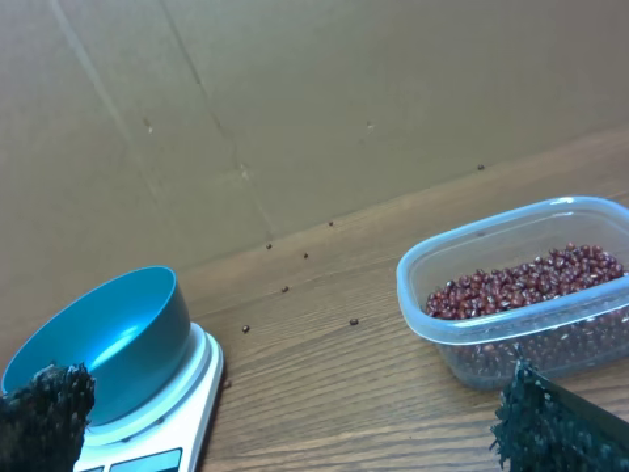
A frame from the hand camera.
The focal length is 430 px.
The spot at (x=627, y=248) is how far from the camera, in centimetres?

28.6 cm

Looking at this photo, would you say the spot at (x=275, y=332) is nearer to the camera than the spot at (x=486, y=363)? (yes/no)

no

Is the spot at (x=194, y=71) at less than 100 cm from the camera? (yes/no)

yes

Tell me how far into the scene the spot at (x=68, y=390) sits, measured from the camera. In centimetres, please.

8.5 cm

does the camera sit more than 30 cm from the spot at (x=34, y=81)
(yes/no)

yes

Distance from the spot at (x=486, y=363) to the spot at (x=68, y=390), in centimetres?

24.5 cm

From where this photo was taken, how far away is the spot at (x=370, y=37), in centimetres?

52.8 cm

